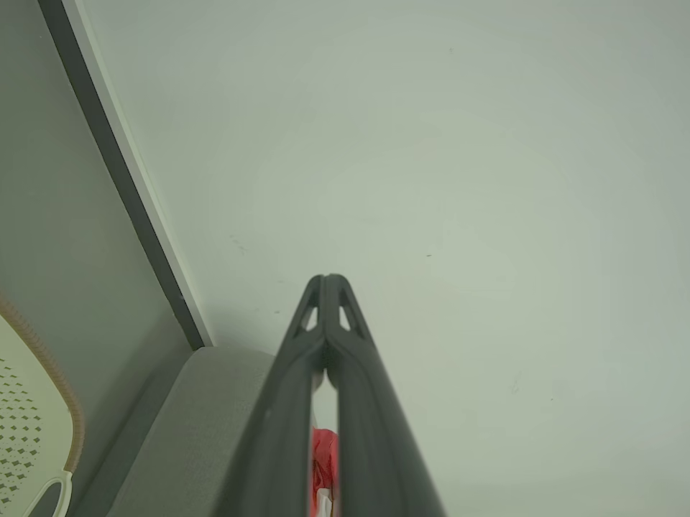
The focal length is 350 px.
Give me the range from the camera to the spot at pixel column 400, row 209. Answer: Around 65 centimetres.
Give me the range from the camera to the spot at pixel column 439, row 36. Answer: Around 51 centimetres.
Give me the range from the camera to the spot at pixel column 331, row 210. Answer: Around 64 centimetres.
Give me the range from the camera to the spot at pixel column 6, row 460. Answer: Around 35 centimetres.
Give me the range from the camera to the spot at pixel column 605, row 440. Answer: Around 83 centimetres.
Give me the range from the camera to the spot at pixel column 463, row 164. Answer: Around 59 centimetres.
